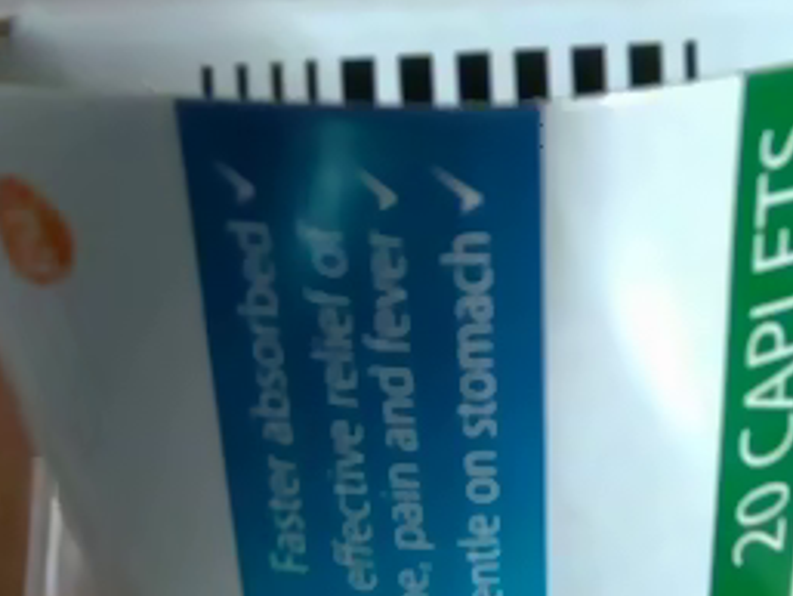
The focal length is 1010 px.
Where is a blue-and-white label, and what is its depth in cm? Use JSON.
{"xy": [368, 211], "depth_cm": 4.6}
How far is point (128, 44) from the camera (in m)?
0.049
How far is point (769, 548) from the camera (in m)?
0.057
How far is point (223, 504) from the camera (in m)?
0.053
